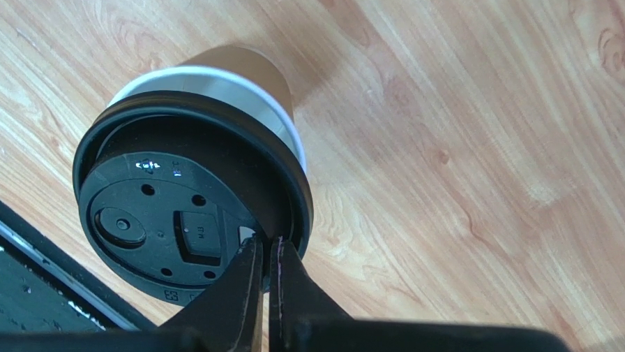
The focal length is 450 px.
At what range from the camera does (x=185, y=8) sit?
0.24 m

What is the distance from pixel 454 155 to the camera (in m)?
0.28

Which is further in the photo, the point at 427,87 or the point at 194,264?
the point at 427,87

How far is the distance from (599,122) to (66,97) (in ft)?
1.02

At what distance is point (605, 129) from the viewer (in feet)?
0.88

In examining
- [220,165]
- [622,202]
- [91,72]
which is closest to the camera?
[220,165]

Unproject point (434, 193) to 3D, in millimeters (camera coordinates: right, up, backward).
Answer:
(75, -12, -292)

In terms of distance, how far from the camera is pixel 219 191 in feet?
0.44

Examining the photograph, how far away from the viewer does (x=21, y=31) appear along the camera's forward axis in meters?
0.25

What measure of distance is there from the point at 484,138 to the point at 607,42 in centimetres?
7.3

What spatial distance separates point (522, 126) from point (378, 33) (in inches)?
3.90

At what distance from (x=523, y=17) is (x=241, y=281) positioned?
0.701ft

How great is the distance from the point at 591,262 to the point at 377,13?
8.64 inches

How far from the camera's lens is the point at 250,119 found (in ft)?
0.47

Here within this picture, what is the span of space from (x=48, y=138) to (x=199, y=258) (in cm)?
19.1

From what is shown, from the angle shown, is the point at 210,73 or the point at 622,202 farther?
the point at 622,202

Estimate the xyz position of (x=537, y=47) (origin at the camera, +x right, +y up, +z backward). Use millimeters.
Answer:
(116, 66, -249)

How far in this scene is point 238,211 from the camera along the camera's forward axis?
138 mm

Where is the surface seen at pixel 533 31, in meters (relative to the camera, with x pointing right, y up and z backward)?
(0.112, 0.073, -0.245)

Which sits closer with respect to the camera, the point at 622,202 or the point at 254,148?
the point at 254,148

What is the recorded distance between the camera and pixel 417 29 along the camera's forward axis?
0.805ft

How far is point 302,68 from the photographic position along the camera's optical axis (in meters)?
0.26

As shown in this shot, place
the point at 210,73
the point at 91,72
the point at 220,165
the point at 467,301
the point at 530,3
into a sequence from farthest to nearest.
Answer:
the point at 467,301
the point at 91,72
the point at 530,3
the point at 210,73
the point at 220,165
